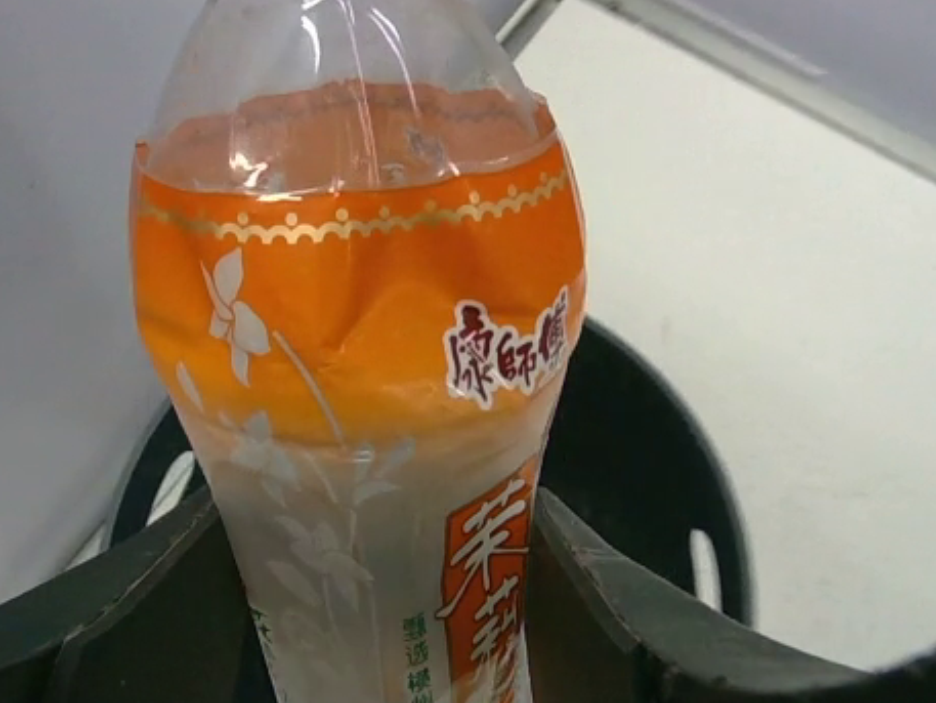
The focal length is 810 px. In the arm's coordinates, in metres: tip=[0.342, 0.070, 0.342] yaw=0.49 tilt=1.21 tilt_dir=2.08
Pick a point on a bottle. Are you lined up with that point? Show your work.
Bottle: pixel (377, 425)
Where the gripper would land if lowered straight down: (384, 503)
Error right in the picture: about 0.004 m
Error up in the picture: about -0.003 m
Picture right, in the arm's axes = (cos(yaw), sin(yaw)) = (cos(0.49), sin(0.49)) = (0.882, 0.471)
Picture up, in the arm's axes = (-sin(yaw), cos(yaw)) = (-0.471, 0.882)
Move = error right * picture right + error up * picture up = 0.004 * (0.882, 0.471) + (-0.003) * (-0.471, 0.882) = (0.005, -0.001) m
Goal = tip + move = (0.342, 0.070) + (0.005, -0.001) = (0.347, 0.069) m
Distance to move = sqrt(0.005^2 + (-0.001)^2) = 0.005 m
Lined up (within 0.02 m)? 0.005 < 0.02, so yes
